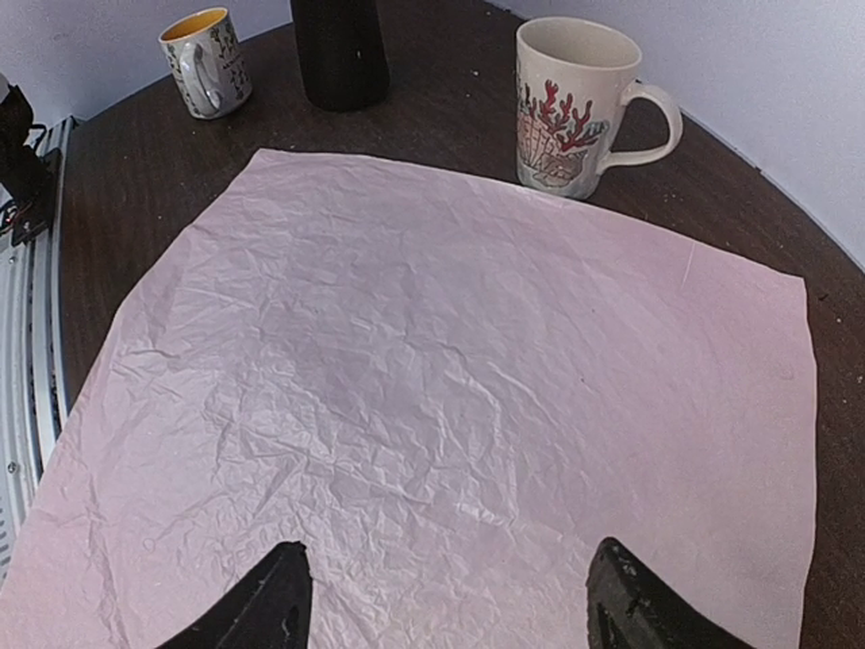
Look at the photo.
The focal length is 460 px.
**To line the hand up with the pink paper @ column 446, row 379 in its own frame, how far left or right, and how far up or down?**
0.2 cm right and 6.6 cm down

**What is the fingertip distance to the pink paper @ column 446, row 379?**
20.5 cm

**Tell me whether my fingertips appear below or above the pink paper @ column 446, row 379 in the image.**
below

